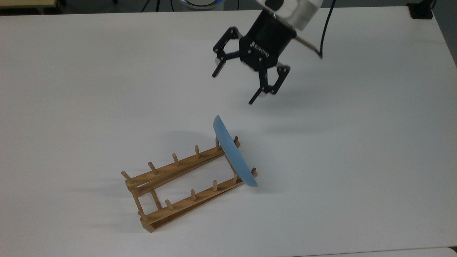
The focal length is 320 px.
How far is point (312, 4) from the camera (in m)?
0.54
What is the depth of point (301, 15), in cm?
54.1
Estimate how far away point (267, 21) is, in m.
0.56
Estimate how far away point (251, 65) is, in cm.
61.3
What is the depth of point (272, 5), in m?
0.52
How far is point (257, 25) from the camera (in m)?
0.57
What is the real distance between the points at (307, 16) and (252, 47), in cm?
11.3
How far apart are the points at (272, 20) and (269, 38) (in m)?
0.03
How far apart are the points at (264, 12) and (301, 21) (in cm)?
6.7
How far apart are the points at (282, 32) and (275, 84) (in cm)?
9.9
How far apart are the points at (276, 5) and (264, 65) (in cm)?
11.5
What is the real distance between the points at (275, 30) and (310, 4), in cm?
7.0
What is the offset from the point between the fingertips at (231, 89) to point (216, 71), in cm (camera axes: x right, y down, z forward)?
-3.0, -3.4, -1.6
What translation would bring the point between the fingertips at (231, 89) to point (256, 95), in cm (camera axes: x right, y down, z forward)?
4.8, 1.4, -2.0
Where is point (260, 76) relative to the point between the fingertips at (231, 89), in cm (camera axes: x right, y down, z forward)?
5.4, -2.1, -4.0
